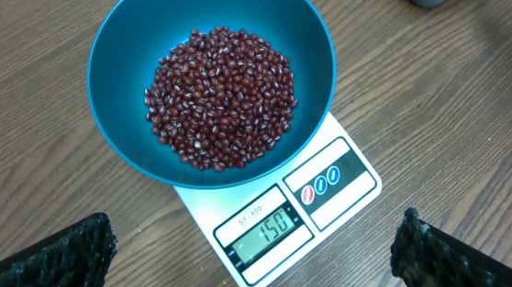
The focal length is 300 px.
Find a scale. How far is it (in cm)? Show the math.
Pixel: (264, 219)
Opposite edges: (210, 243), (356, 146)
Size in pixels = sqrt((356 - 210)^2 + (243 - 146)^2) = 175 px
Real size ≈ 15.3 cm
Distance = focal length * real size / size in pixels = 300 * 15.3 / 175 = 26.2 cm
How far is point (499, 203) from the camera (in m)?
0.28
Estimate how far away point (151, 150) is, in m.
0.23
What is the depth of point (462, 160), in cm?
28.8
